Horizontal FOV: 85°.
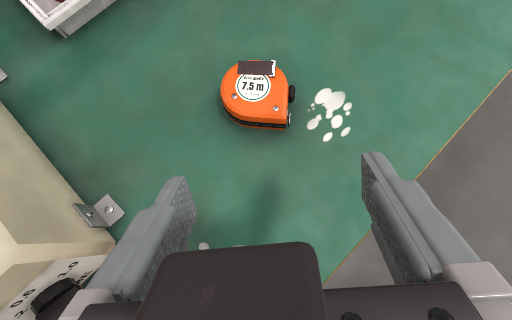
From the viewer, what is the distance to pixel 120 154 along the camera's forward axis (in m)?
0.309

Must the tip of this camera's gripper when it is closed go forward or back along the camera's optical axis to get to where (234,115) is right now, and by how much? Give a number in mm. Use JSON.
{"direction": "forward", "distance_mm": 132}

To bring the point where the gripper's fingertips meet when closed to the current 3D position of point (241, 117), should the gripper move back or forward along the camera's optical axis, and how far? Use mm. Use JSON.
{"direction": "forward", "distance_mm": 129}

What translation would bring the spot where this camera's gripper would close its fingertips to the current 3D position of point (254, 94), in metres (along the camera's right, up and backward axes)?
(-0.011, 0.081, -0.128)

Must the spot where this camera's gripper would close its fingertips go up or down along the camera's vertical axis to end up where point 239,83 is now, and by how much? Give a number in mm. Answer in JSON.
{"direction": "up", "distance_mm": 93}

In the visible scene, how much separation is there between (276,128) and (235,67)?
77 millimetres

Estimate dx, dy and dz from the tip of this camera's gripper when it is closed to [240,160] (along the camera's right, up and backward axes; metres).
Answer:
(-0.026, 0.014, -0.146)

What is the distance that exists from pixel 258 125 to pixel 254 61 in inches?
2.63

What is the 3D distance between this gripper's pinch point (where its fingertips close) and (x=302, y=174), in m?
0.145

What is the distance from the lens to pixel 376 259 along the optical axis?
40.18 inches

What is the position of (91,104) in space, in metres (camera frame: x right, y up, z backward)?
(-0.191, 0.064, -0.326)

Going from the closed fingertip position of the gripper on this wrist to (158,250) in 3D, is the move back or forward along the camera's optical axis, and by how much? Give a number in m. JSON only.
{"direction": "back", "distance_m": 0.038}

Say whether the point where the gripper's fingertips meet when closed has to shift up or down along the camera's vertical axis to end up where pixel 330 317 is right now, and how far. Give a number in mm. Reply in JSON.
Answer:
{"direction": "down", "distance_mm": 20}

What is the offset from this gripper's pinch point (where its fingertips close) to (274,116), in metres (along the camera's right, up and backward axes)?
(0.009, 0.058, -0.123)

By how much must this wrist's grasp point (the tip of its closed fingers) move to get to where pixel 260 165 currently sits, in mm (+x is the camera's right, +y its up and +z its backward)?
(-5, 9, -144)

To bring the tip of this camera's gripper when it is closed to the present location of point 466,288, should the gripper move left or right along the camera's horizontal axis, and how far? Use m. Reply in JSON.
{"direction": "right", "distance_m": 0.043}

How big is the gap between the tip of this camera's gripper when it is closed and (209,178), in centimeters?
15.4

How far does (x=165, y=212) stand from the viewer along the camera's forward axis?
0.129m

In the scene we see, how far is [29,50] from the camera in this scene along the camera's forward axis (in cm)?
34.9

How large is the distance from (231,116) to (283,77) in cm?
6.7
